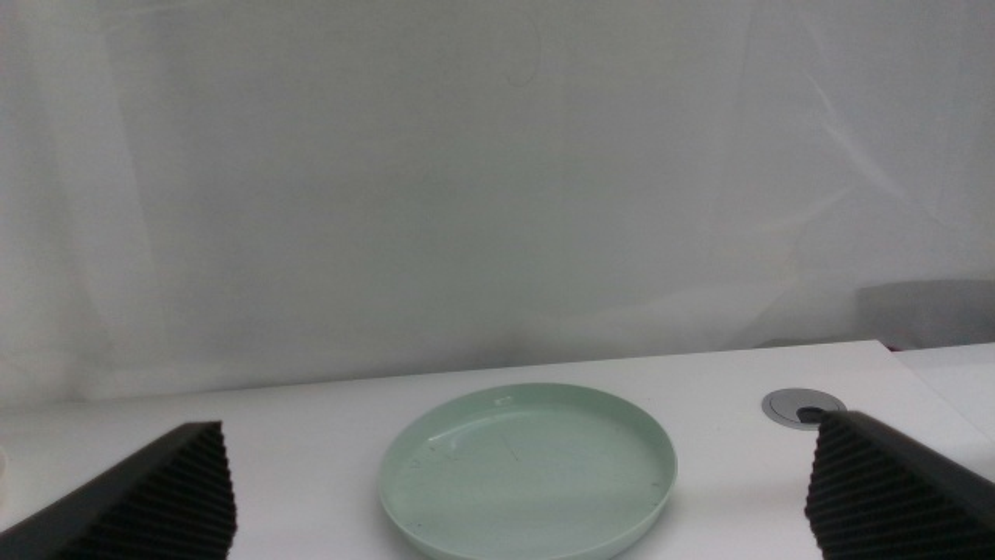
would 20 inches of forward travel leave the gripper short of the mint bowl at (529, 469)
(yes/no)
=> No
